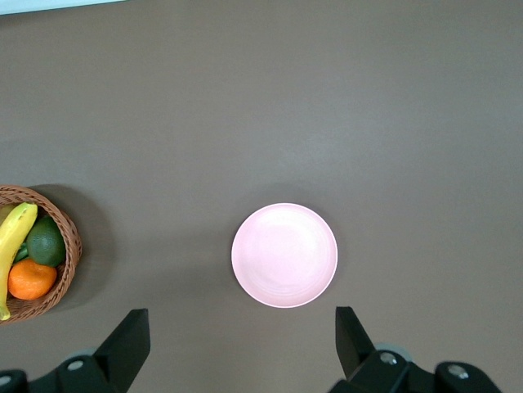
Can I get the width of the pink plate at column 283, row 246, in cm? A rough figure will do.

around 19 cm

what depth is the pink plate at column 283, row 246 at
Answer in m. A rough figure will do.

around 0.60 m

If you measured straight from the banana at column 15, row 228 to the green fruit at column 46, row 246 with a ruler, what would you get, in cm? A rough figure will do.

around 5 cm

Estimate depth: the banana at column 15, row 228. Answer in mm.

around 530 mm

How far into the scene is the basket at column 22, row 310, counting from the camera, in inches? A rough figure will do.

around 22 in

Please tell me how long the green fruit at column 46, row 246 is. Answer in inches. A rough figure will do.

around 3 in

